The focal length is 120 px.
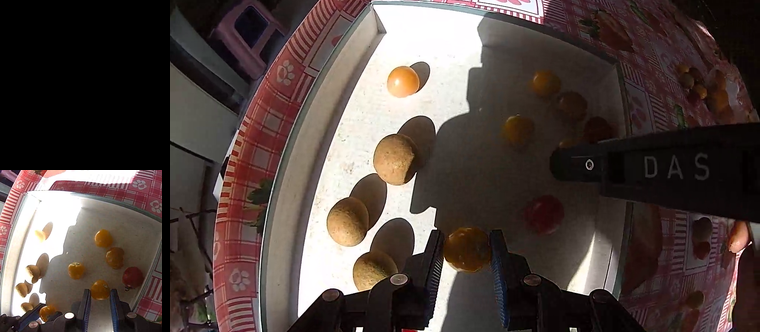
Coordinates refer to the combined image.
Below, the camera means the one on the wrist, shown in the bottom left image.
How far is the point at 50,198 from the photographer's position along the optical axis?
0.168 m

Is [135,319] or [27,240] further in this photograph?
[27,240]

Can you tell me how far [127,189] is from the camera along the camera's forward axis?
13.6 cm

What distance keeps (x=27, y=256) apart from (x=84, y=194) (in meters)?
0.140

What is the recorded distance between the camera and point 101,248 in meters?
0.139

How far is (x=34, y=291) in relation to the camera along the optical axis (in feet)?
0.589

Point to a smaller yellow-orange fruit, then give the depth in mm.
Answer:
(100, 290), 116 mm

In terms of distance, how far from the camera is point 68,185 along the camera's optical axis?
0.181 m

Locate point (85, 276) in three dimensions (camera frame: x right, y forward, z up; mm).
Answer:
(5, 143, -31)

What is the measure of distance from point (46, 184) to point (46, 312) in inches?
8.73

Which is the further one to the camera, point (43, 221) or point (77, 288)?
point (43, 221)

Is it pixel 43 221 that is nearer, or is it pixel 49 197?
pixel 49 197

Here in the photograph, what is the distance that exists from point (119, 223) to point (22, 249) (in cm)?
17.4

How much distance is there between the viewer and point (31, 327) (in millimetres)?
63

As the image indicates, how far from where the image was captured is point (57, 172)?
0.197 meters

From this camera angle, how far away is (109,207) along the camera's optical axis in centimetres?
12.2

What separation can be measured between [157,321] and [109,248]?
4.22 inches

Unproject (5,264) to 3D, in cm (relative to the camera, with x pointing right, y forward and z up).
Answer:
(-13.7, 18.4, -2.0)
